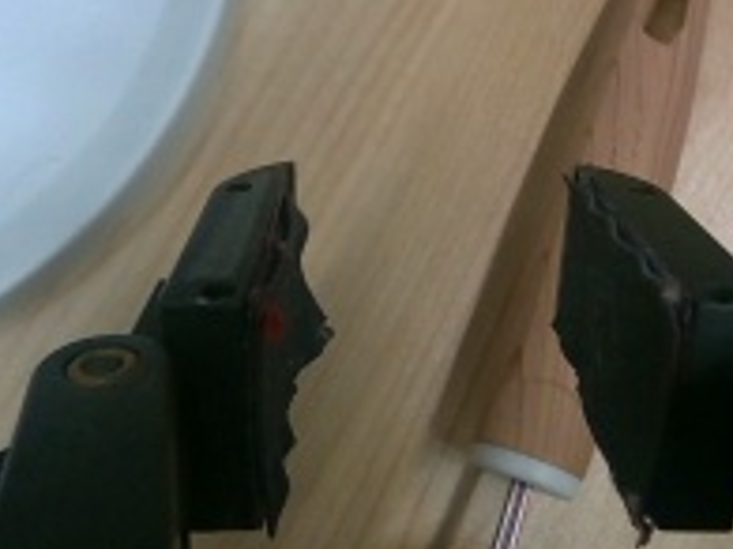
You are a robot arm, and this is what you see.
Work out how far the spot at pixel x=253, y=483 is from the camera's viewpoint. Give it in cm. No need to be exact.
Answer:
8 cm
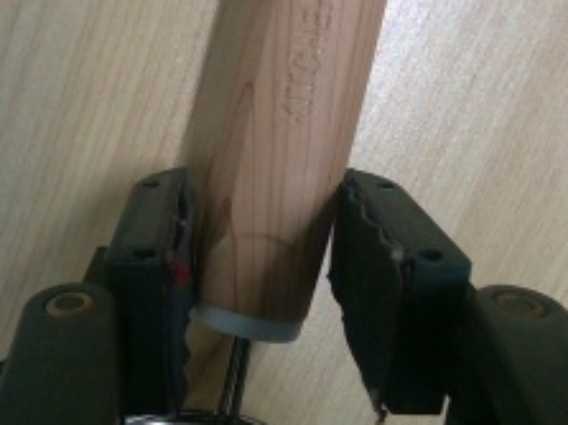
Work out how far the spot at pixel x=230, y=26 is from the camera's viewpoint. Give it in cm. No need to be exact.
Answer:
11 cm
